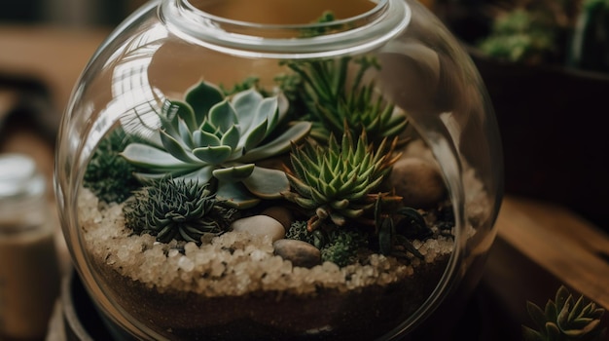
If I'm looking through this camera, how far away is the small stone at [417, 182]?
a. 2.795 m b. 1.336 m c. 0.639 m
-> c
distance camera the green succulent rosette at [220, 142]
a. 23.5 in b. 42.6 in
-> a
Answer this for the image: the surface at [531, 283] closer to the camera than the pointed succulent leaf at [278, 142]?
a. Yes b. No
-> b
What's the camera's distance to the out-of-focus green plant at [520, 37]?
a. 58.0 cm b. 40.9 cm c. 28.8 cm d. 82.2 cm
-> d
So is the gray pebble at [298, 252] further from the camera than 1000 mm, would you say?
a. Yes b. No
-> b
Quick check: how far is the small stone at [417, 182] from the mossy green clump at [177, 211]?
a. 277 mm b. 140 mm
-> b
